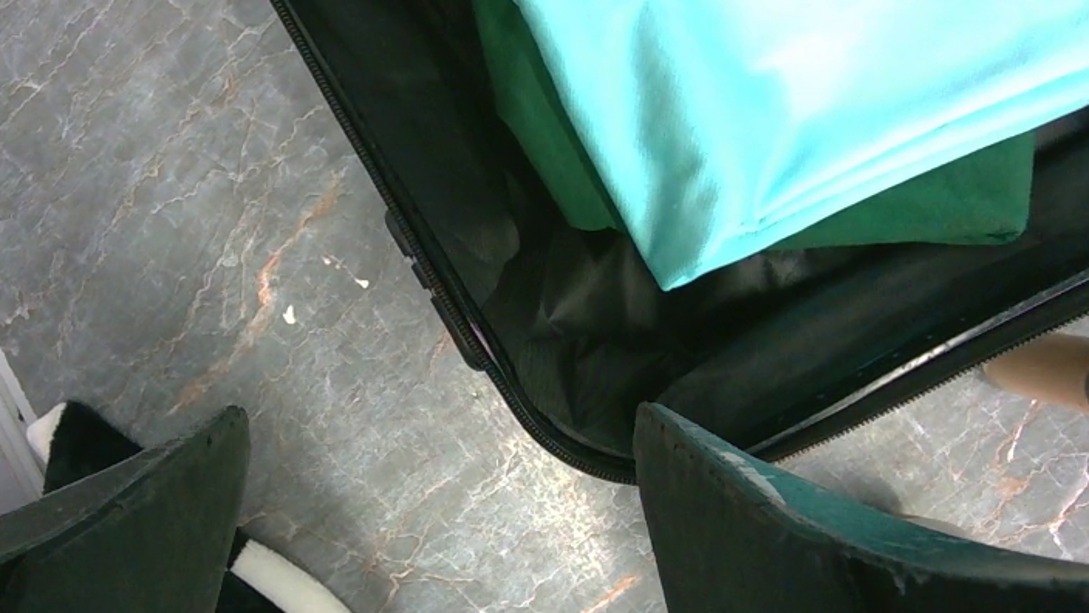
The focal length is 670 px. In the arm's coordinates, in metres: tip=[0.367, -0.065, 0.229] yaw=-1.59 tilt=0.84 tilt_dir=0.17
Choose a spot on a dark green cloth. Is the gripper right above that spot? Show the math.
Dark green cloth: pixel (962, 205)
Spot straight below the gripper: (496, 365)
Gap right in the picture ~ 0.167 m
Gap up in the picture ~ 0.058 m
Picture right, in the arm's axes = (cos(yaw), sin(yaw)) = (cos(-1.59), sin(-1.59)) = (-0.019, -1.000)
Picture up, in the arm's axes = (-sin(yaw), cos(yaw)) = (1.000, -0.019)
Move = gap right * picture right + gap up * picture up = 0.167 * (-0.019, -1.000) + 0.058 * (1.000, -0.019) = (0.055, -0.168) m
Target = tip + move = (0.367, -0.065) + (0.055, -0.168) = (0.422, -0.233) m
Distance to move = sqrt(0.055**2 + (-0.168)**2) = 0.177 m
Lined up (within 0.02 m)? 0.177 >= 0.02, so no
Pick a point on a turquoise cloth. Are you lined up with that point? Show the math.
Turquoise cloth: pixel (775, 82)
Spot straight below the gripper: (496, 365)
Gap right in the picture ~ 0.104 m
Gap up in the picture ~ 0.107 m
Picture right, in the arm's axes = (cos(yaw), sin(yaw)) = (cos(-1.59), sin(-1.59)) = (-0.019, -1.000)
Picture up, in the arm's axes = (-sin(yaw), cos(yaw)) = (1.000, -0.019)
Move = gap right * picture right + gap up * picture up = 0.104 * (-0.019, -1.000) + 0.107 * (1.000, -0.019) = (0.105, -0.106) m
Target = tip + move = (0.367, -0.065) + (0.105, -0.106) = (0.472, -0.171) m
Distance to move = sqrt(0.105**2 + (-0.106)**2) = 0.149 m
Lined up (within 0.02 m)? 0.149 >= 0.02, so no
